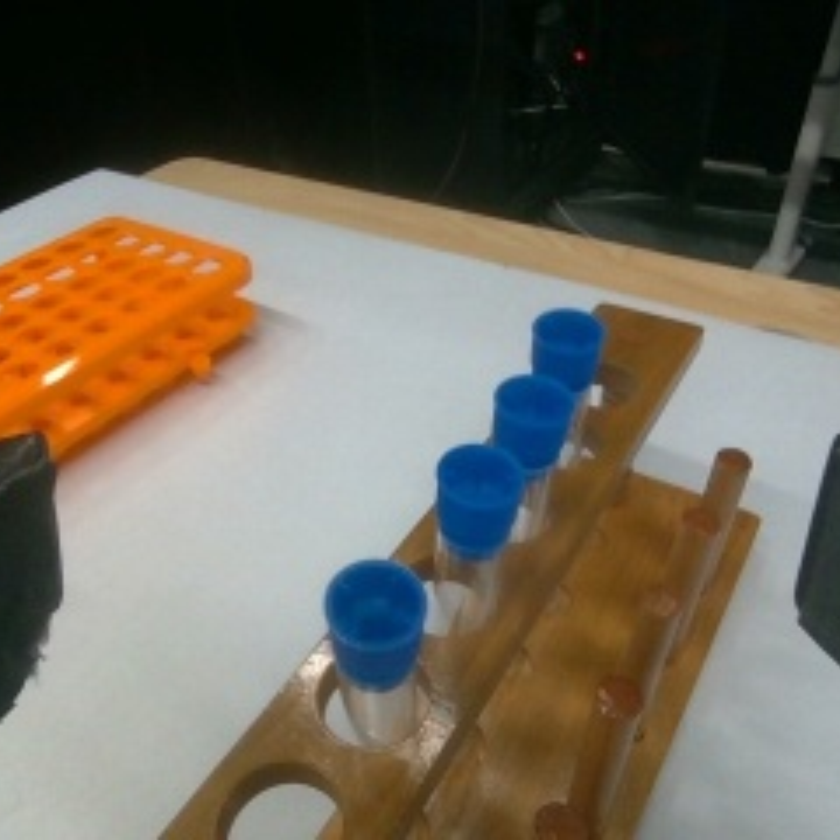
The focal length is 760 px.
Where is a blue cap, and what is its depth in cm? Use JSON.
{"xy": [372, 596], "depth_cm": 12.5}
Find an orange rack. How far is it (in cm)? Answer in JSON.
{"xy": [36, 351], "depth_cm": 34.2}
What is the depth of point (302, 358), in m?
0.404
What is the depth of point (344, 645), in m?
0.115
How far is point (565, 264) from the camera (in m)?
0.502
